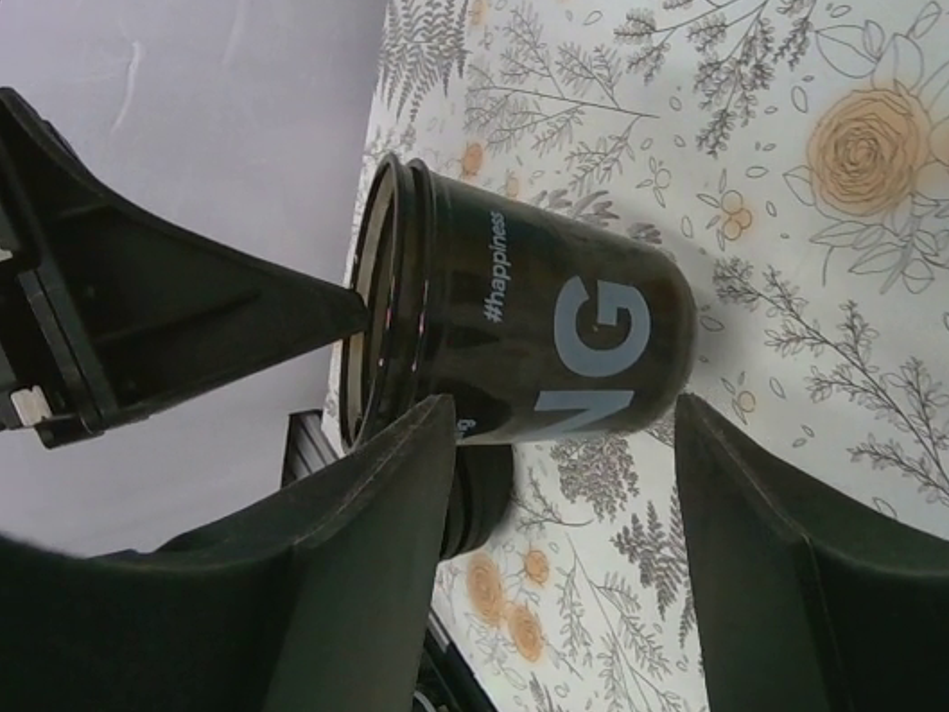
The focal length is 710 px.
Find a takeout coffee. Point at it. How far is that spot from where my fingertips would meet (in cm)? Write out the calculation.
Where the fingertips would meet: at (562, 414), depth ≈ 14.9 cm
Takeout coffee: at (555, 325), depth ≈ 19.0 cm
Forward = object depth - fingertip depth = 19.0 - 14.9 = 4.1 cm
Right of the fingertips ≈ -0.2 cm
Down from the fingertips ≈ -1.9 cm
Distance = √(forward² + right² + down²) = √(4.1² + (-0.2)² + (-1.9)²) = 4.5 cm
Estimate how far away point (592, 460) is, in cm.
32.0
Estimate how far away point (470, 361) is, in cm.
17.9
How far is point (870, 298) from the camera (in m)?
0.216
